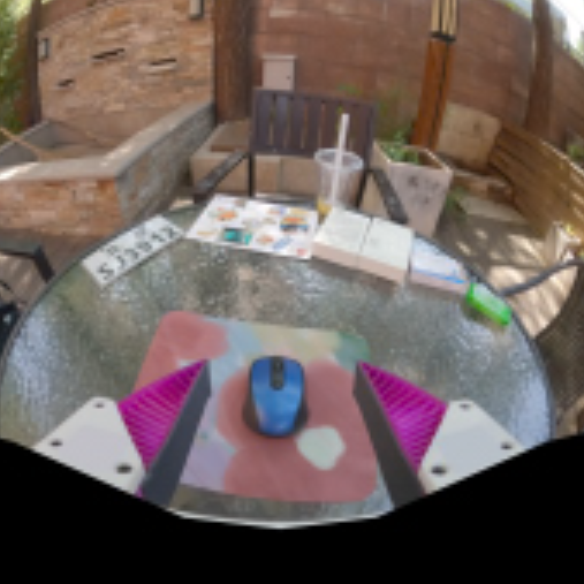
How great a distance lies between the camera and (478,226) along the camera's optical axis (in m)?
2.111

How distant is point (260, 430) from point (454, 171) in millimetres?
3098

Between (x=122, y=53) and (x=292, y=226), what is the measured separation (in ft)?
10.771

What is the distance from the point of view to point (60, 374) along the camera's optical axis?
0.272 metres

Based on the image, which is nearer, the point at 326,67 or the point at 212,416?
the point at 212,416

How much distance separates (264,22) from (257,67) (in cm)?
52.5

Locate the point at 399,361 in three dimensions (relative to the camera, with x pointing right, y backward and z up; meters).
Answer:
(0.129, -0.345, -0.086)

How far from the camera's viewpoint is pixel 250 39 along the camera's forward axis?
221.3cm

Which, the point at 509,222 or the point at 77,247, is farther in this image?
the point at 509,222

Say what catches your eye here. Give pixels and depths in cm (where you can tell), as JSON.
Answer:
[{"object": "round glass table", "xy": [67, 354]}, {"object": "blue computer mouse", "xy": [274, 395], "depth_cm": 26.8}, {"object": "patchwork mouse mat", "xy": [233, 354], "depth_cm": 33.5}, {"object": "cup", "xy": [336, 181], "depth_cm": 49.9}, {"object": "brick wall", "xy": [343, 25], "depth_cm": 207.7}]

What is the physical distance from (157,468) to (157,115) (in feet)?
11.274

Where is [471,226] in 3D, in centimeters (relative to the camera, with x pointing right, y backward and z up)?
(145.7, -208.5, 48.2)

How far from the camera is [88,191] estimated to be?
1342mm

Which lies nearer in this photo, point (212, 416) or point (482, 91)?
point (212, 416)

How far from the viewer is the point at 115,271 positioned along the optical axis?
400 mm

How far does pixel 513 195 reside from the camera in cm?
249.3

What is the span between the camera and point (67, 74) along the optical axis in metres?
2.037

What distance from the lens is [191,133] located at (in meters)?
2.156
